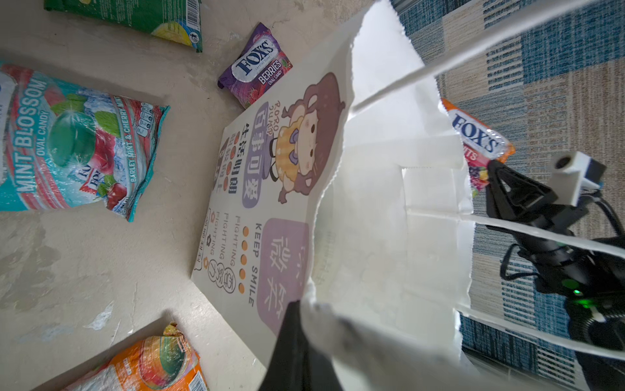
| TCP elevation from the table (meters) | 0.25 |
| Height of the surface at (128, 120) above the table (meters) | 0.04 |
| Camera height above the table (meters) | 0.33 |
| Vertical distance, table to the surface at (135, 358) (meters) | 0.02 |
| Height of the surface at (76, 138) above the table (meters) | 0.05 |
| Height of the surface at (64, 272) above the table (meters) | 0.00 |
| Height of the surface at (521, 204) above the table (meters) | 0.27 |
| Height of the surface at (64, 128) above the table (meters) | 0.05 |
